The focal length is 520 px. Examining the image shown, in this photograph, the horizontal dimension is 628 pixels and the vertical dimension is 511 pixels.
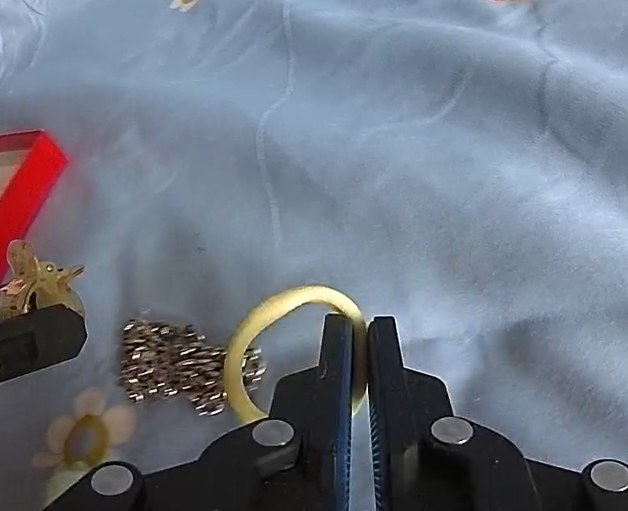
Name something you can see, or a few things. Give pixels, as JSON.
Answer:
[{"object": "yellow ring", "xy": [290, 350]}]

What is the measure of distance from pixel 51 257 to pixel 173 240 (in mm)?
88

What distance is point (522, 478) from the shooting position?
0.067m

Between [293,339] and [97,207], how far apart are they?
0.477 ft

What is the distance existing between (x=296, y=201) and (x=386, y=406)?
0.110m

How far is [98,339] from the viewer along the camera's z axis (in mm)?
206

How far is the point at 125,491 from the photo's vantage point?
68 millimetres

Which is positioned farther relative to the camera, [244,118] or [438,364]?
[244,118]

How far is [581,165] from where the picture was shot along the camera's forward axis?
146mm

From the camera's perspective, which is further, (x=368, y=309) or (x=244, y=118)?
(x=244, y=118)

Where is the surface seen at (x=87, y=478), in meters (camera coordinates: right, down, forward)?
(-0.035, 0.035, 0.070)

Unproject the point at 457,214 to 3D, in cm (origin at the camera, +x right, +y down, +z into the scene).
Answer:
(4.4, -1.2, 15.6)

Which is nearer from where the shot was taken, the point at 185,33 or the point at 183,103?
the point at 183,103

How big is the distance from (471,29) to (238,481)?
196mm

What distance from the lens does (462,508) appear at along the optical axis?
6.8 cm

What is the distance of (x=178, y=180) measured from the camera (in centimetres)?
22.9

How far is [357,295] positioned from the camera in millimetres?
164

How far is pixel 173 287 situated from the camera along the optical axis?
7.96 inches
